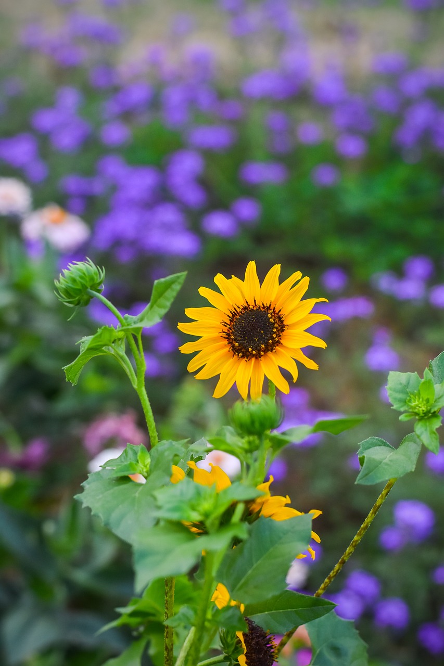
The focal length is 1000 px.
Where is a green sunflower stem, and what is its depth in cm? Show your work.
Pixel: (346, 554)
Edge pixels: (277, 654), (395, 479)
Size in pixels = sqrt((395 - 277)^2 + (654 - 479)^2) = 211 px
Actual size ≈ 11.1 cm
Depth = focal length * actual size / size in pixels = 1000 * 11.1 / 211 = 52.6 cm
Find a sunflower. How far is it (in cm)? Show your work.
Pixel: (252, 332)
Edge pixels: (188, 369), (325, 298)
Size in pixels = sqrt((325 - 188)^2 + (369 - 298)^2) = 154 px
Actual size ≈ 9.1 cm
Depth = focal length * actual size / size in pixels = 1000 * 9.1 / 154 = 59.1 cm
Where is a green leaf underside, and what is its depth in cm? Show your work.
Pixel: (264, 558)
Edge pixels: (230, 594), (308, 514)
Size in pixels = sqrt((308 - 230)^2 + (594 - 514)^2) = 112 px
Actual size ≈ 5.7 cm
Depth = focal length * actual size / size in pixels = 1000 * 5.7 / 112 = 50.9 cm
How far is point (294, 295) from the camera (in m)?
0.591
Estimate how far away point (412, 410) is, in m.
0.544
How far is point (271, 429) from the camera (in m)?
0.493
